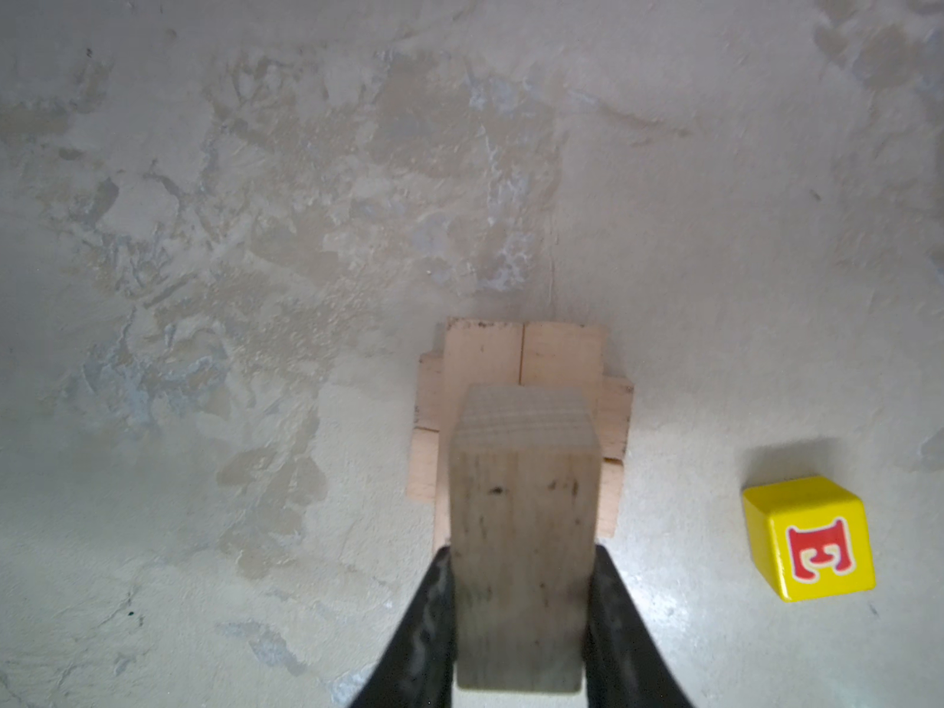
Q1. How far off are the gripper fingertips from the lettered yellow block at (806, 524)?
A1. I'd put it at 3.8 inches.

